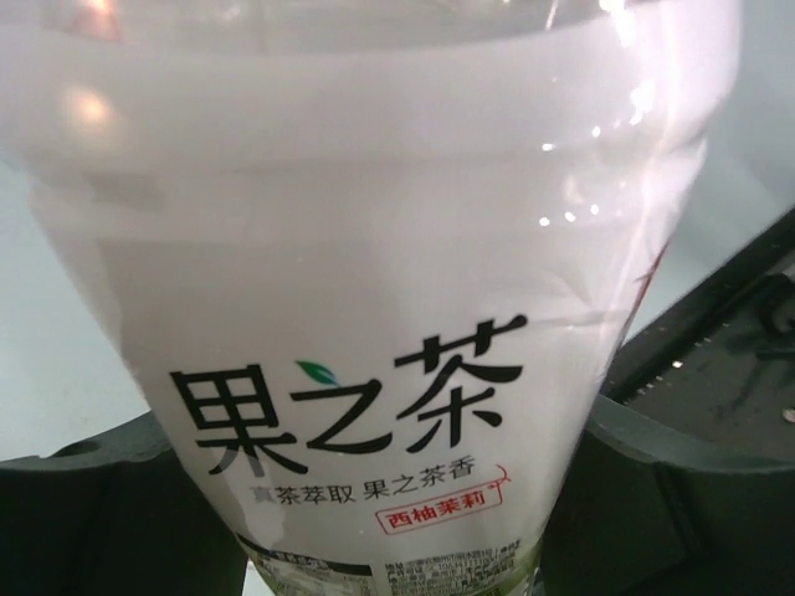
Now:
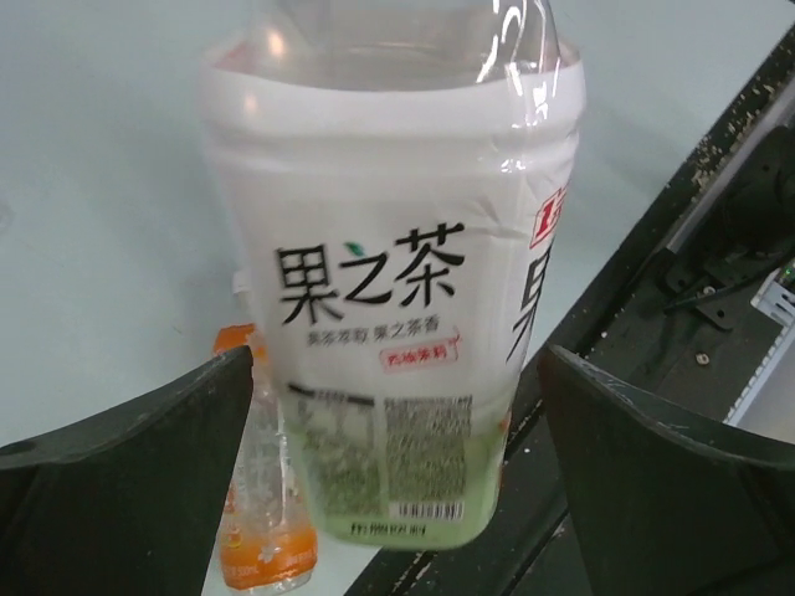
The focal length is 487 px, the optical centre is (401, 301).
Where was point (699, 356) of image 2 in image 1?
[788, 412]
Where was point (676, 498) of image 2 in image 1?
on the gripper
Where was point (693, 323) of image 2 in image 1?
[790, 372]
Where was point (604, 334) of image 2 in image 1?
[678, 364]
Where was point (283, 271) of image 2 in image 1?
moved
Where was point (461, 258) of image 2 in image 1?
moved
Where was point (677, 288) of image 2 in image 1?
[784, 328]
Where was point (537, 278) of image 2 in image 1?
moved
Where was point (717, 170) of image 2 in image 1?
out of view
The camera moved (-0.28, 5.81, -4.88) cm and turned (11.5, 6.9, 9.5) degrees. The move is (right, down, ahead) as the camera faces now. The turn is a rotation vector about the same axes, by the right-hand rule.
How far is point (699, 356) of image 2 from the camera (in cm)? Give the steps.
Match in image 1: (788, 412)
Lens distortion: small
Without the rotation = (788, 412) rotated by (-11.5, -6.9, -9.5) degrees = (737, 445)
Disparity in y = 445 - 356 = 89 px
Pixels from centre = 445 - 301 = 144 px
Depth = (focal length × move down - pixels from centre × move ahead) / disparity = (487 × 5.81 - 144 × (-4.88)) / 89 = (2829.47 - (-702.72)) / 89 = 3532.19 / 89 = 39.7 cm
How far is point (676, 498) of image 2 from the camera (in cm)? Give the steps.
Match in image 1: it moves with the camera, so can't triangulate
Depth by eye ≈ 7.6 cm
